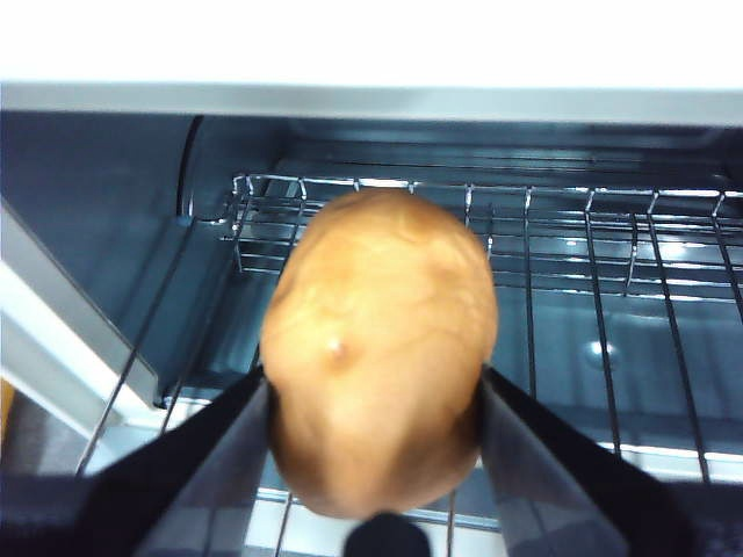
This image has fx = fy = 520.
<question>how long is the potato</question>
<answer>~76 mm</answer>
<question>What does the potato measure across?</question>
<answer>~50 mm</answer>
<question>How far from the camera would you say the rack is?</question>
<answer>~258 mm</answer>
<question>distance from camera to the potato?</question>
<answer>~105 mm</answer>
